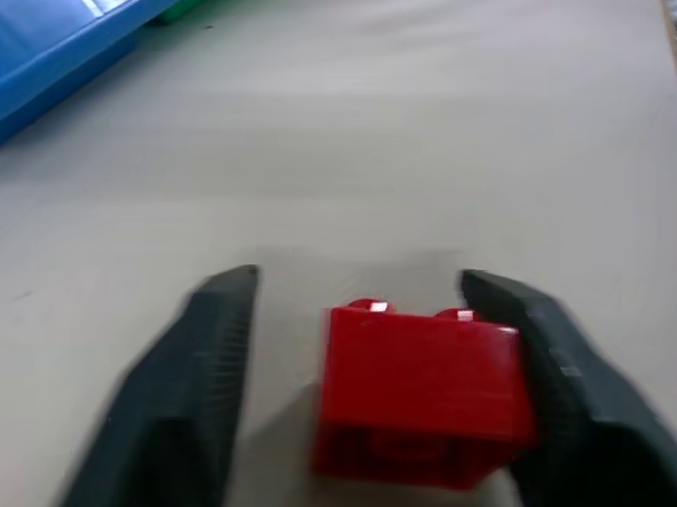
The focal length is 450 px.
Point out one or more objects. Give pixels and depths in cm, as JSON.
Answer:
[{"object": "red block", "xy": [420, 391], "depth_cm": 6.6}]

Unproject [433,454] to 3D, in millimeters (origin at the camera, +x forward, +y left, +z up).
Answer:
(69, -15, -31)

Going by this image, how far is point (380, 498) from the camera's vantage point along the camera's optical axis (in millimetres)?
79

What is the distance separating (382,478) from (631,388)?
42 mm

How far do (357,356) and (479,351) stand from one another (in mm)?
20

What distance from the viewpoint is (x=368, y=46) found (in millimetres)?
194

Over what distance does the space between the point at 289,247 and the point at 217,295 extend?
0.035 meters

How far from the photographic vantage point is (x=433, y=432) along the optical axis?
2.51 inches

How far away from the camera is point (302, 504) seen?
0.079m

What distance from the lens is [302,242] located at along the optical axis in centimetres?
12.0

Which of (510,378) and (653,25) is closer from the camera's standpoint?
(510,378)

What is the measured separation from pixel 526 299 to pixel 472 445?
28mm

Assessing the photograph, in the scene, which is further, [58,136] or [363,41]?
[363,41]

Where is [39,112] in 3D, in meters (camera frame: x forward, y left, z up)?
(0.151, 0.103, 0.049)

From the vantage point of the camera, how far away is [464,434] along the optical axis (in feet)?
0.209

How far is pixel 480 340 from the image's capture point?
0.075 m

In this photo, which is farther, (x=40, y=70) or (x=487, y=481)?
(x=40, y=70)

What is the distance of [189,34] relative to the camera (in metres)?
0.193
